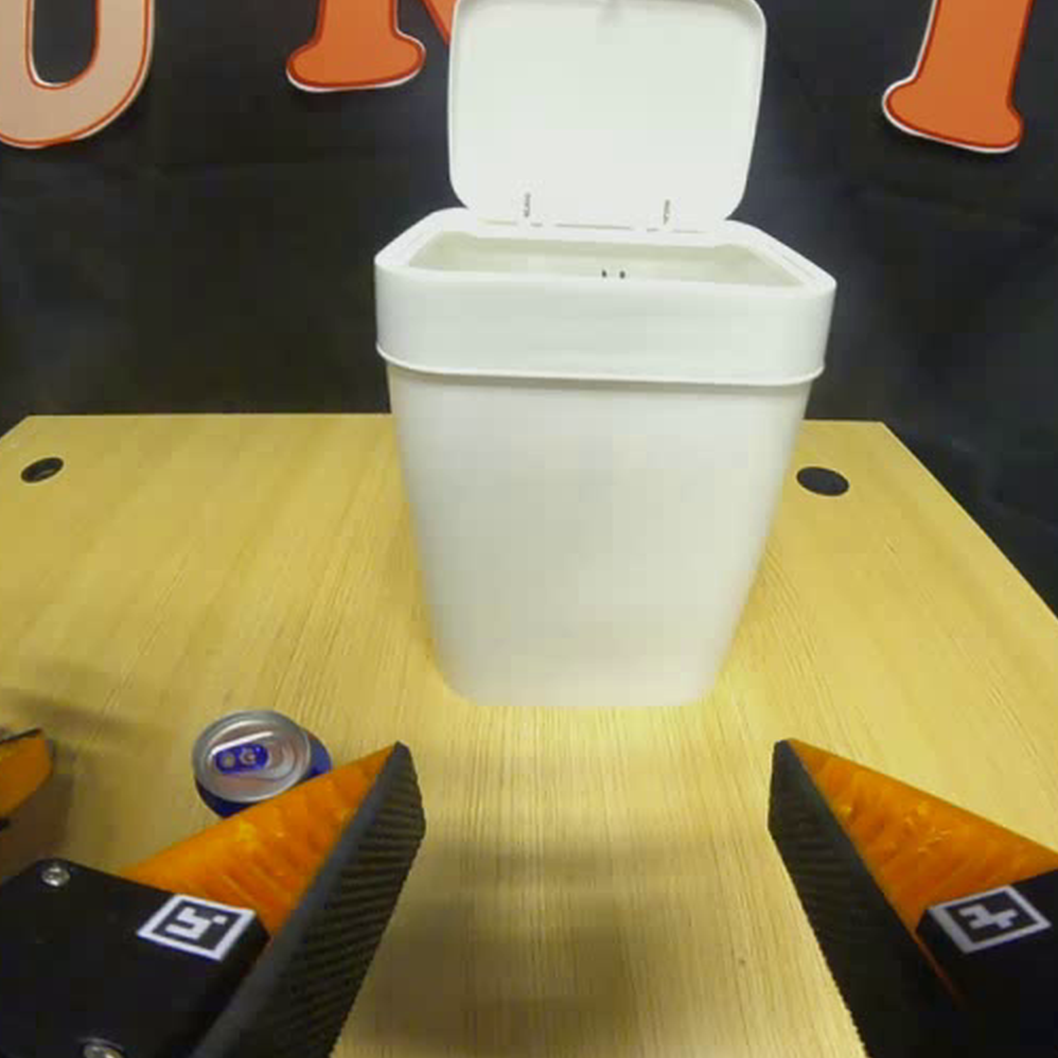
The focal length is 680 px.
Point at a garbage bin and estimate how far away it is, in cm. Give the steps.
Pixel: (596, 516)
Opposite edges: (378, 337), (827, 337)
Size in pixels = 827 - 378 = 449 px
Real size ~ 18.0 cm
Distance from the camera = focal length * real size / size in pixels = 680 * 18.0 / 449 = 27.3 cm
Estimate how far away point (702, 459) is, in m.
0.283
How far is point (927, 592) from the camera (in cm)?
48.2
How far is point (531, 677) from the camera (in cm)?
36.7
